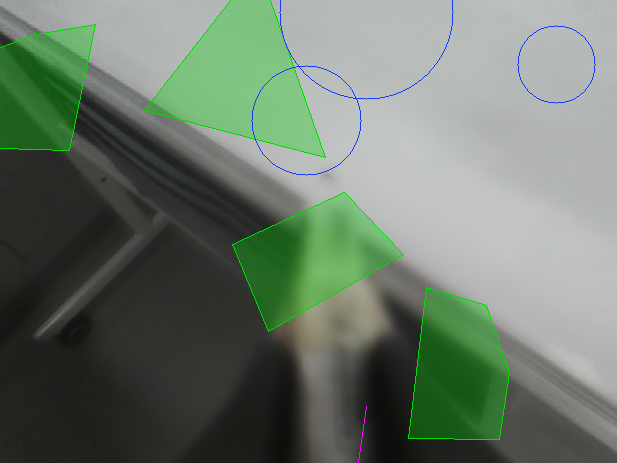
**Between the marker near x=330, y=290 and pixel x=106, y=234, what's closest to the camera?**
the marker near x=330, y=290

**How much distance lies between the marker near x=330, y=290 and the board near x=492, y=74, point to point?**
about 151 mm

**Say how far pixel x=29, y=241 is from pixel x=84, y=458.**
about 399 mm

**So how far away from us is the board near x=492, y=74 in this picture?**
about 235 mm

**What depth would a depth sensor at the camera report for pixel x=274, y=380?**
about 96 mm

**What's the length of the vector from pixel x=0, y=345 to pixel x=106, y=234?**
about 289 mm

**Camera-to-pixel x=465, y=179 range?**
about 260 mm

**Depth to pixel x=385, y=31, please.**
about 260 mm

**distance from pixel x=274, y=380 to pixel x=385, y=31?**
about 200 mm

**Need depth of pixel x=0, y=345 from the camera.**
about 1256 mm

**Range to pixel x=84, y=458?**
about 1142 mm

